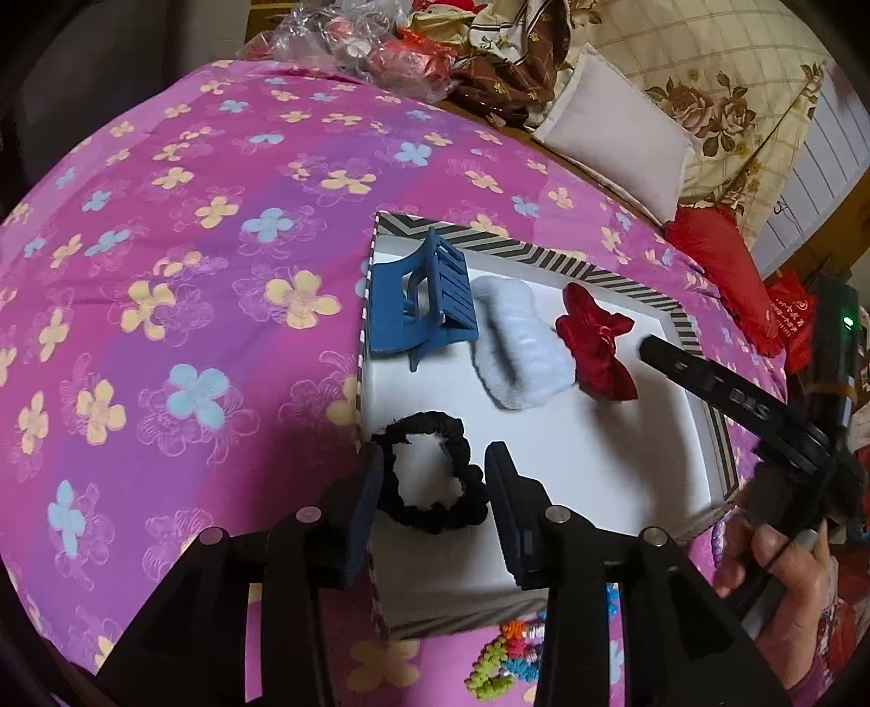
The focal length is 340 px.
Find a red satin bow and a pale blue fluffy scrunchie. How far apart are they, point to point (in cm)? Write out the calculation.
Red satin bow: at (596, 340), depth ≈ 22.1 cm
Pale blue fluffy scrunchie: at (521, 353), depth ≈ 17.3 cm
Difference across the image ≈ 7.1 cm
Depth difference = 22.1 − 17.3 = 4.8 cm
Total distance = √(difference across the image² + depth difference²) = √(7.1² + 4.8²) = 8.6 cm
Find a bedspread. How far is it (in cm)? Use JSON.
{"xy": [190, 272], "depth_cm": 17.2}
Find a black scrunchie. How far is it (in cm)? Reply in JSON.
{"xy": [429, 475], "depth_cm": 16.4}
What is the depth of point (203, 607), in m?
0.04
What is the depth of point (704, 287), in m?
0.41
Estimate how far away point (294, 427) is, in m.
0.16
